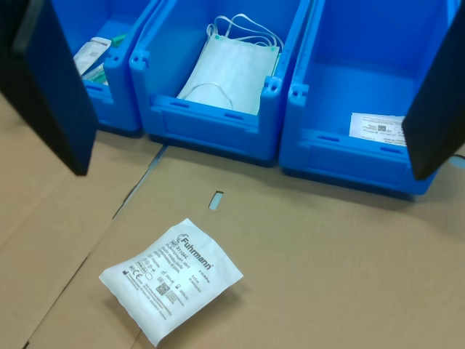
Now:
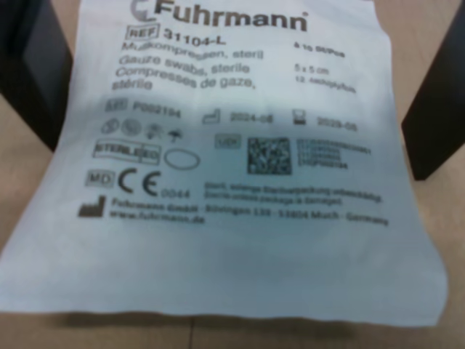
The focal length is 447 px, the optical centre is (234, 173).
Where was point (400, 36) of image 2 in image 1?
[255, 261]
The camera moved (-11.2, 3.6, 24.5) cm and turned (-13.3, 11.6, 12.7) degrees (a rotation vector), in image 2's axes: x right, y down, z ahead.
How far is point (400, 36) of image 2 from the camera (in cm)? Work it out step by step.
Match in image 1: (255, 261)
Lens distortion: small
Corrected for the turn = (255, 261) rotated by (13.3, -11.6, -12.7) degrees = (172, 160)
Shift in x = 172 − 400 = -228 px
Pixels from centre = 172 − 234 = -62 px
Depth = (focal length × move right − pixels from centre × move ahead) ÷ shift = (447 × (-11.2) − (-62) × 24.5) ÷ (-228) = (-5006.4 − (-1519)) ÷ (-228) = -3487.4 ÷ (-228) = 15.3 cm
